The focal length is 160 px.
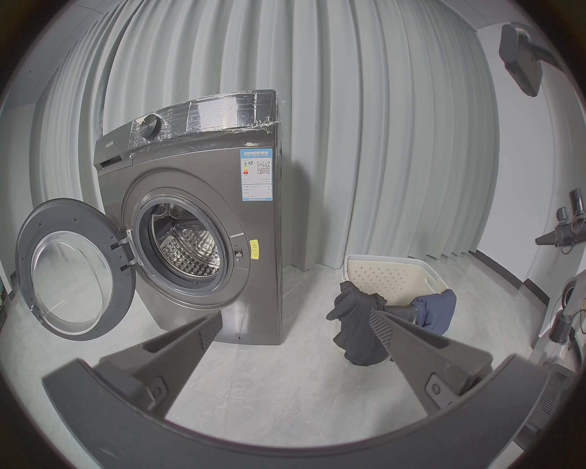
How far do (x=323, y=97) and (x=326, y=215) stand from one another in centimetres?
69.8

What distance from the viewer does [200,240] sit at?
26.56 inches

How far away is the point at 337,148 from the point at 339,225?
462 mm

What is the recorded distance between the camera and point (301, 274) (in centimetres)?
106.4

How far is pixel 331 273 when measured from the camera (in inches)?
42.43

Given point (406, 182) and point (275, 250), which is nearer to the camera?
point (275, 250)

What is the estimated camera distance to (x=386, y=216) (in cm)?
98.7

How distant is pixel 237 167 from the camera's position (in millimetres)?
306

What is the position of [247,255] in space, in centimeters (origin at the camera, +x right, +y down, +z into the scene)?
(-11.7, 5.5, 39.6)

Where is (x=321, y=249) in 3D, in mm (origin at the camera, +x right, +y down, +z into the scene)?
(199, 113, 1112)

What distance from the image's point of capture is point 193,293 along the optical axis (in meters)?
0.445

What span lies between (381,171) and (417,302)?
75.0 cm

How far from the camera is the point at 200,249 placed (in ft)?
2.199

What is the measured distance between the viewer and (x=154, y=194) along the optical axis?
1.064 feet

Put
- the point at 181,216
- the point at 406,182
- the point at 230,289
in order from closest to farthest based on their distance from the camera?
the point at 230,289
the point at 181,216
the point at 406,182

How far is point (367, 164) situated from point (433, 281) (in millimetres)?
722

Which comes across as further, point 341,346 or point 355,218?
point 355,218

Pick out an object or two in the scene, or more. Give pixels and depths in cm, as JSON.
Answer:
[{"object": "drum", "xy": [184, 244], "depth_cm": 66.0}]
